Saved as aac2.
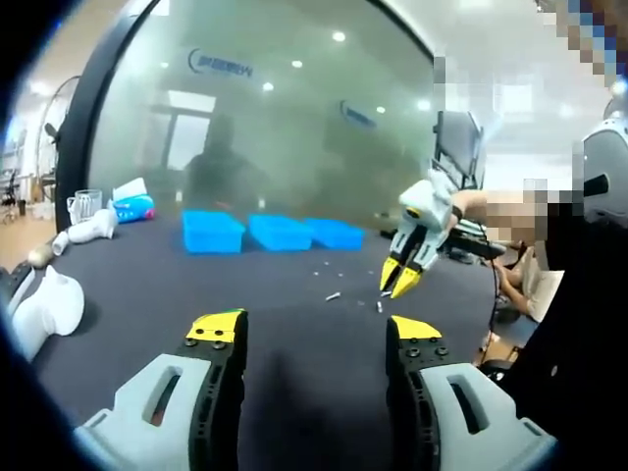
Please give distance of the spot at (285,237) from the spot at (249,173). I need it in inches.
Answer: The real-world distance between the spot at (285,237) and the spot at (249,173) is approximately 13.2 inches.
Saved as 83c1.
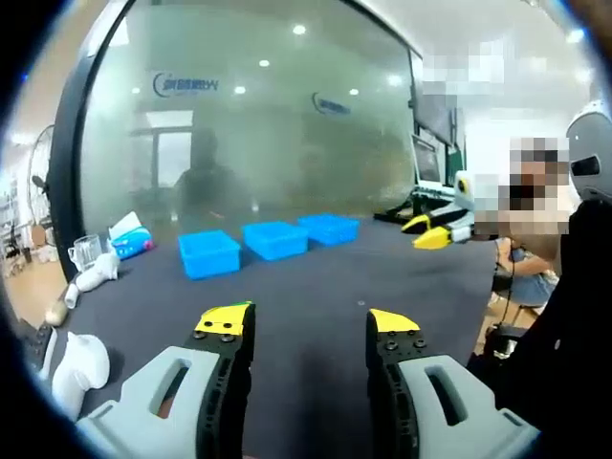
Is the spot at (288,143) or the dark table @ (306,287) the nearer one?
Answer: From the camera's viewpoint, the closer of the spot at (288,143) and the dark table @ (306,287) is the dark table @ (306,287).
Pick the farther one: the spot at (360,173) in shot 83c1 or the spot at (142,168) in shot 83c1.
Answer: Depth comparison of the spot at (360,173) in shot 83c1 and the spot at (142,168) in shot 83c1: the farther is the spot at (360,173) in shot 83c1.
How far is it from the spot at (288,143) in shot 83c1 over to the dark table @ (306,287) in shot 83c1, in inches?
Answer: Measured in 3D, the distance from the spot at (288,143) in shot 83c1 to the dark table @ (306,287) in shot 83c1 is 23.2 inches.
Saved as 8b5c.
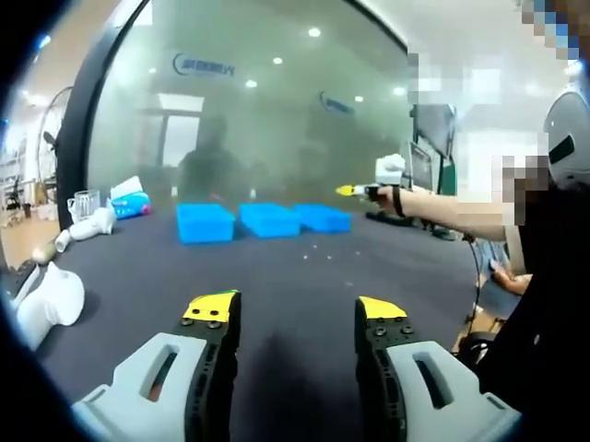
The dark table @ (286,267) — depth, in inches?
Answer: The depth of the dark table @ (286,267) is 12.2 inches.
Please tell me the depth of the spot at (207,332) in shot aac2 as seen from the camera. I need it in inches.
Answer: As far as I can tell, the spot at (207,332) in shot aac2 is 3.0 inches from the camera.
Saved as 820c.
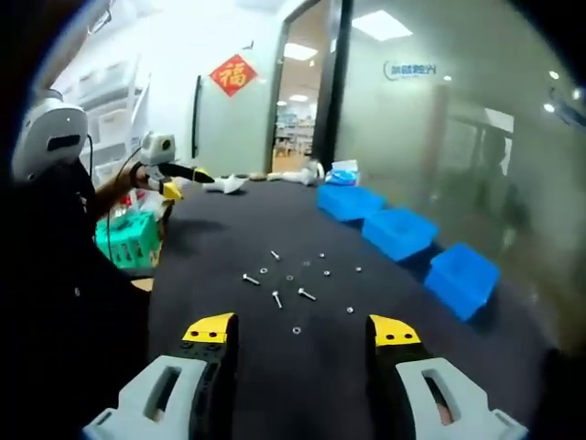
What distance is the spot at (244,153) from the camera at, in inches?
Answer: Measured from the camera, the spot at (244,153) is 66.4 inches away.
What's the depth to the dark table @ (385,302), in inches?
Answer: The depth of the dark table @ (385,302) is 9.6 inches.
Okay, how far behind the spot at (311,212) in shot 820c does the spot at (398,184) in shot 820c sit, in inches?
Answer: Seen from the camera, the spot at (398,184) in shot 820c lies further off than the spot at (311,212) in shot 820c by about 5.2 inches.
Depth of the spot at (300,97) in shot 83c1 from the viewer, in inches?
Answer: Relative to the camera, the spot at (300,97) in shot 83c1 sits at a depth of 28.6 inches.
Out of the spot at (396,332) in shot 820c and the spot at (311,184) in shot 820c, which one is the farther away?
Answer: Depth comparison of the spot at (396,332) in shot 820c and the spot at (311,184) in shot 820c: the farther is the spot at (311,184) in shot 820c.
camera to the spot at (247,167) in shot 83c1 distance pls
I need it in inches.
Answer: Measured from the camera, the spot at (247,167) in shot 83c1 is 26.4 inches away.
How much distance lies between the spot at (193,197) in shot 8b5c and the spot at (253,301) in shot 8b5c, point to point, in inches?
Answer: distance from the spot at (193,197) in shot 8b5c to the spot at (253,301) in shot 8b5c is roughly 20.6 inches
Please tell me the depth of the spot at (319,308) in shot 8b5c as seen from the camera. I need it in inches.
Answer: From where the picture was taken, the spot at (319,308) in shot 8b5c is about 8.2 inches away.
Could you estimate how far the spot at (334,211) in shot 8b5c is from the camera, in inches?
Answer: As far as I can tell, the spot at (334,211) in shot 8b5c is 25.5 inches from the camera.
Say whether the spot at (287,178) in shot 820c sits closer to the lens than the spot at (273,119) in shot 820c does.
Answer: yes
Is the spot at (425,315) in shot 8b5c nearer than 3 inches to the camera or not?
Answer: no
